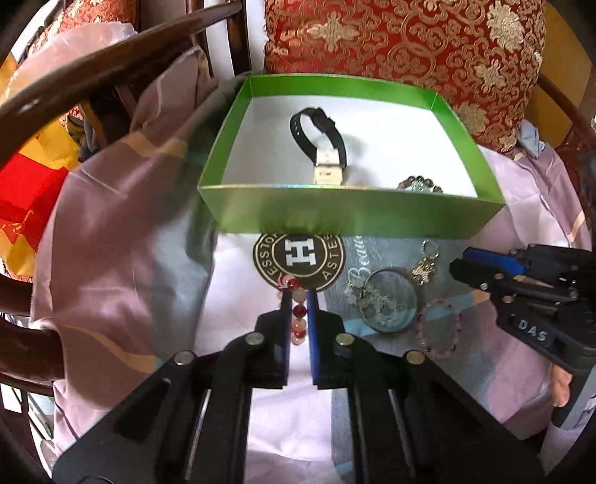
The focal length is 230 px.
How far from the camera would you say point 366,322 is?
6.95 inches

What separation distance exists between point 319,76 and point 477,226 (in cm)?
26.8

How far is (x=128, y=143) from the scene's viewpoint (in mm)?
138

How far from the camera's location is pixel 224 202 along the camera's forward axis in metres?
0.177

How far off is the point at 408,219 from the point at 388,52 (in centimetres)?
21.9

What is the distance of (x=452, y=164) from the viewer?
23.9 cm

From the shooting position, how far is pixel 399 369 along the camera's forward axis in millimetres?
65

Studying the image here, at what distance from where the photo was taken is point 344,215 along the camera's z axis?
0.616ft

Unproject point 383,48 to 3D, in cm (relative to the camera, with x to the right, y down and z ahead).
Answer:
(10.7, -23.7, 19.9)

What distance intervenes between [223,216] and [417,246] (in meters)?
0.191

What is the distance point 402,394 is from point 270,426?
13.6 cm

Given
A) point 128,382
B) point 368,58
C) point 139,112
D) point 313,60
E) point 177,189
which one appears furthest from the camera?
point 313,60

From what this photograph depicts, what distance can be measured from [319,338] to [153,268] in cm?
17.0

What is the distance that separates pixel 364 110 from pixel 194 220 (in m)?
0.275

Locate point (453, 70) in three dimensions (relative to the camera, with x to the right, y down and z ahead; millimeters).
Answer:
(210, -224, 192)

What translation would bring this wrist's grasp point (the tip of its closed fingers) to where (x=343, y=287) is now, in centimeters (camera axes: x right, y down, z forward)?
(4.0, 0.9, 6.4)

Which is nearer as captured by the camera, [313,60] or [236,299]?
[236,299]

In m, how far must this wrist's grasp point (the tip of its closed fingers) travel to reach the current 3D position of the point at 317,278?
0.071

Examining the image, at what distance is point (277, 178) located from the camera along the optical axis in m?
0.255

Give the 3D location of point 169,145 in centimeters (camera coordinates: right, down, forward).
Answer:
(-10.9, -7.8, 16.2)

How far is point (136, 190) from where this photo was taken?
147mm

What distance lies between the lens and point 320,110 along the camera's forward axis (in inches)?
8.60

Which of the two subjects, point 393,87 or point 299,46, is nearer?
point 299,46

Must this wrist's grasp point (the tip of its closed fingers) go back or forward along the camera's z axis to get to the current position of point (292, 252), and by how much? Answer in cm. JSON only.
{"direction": "forward", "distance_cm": 8.1}

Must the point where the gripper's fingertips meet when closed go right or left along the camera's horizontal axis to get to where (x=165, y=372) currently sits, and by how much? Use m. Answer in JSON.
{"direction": "left", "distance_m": 0.042}

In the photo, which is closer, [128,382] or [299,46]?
[128,382]

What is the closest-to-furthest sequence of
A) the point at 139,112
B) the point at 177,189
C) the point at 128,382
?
the point at 128,382 < the point at 139,112 < the point at 177,189
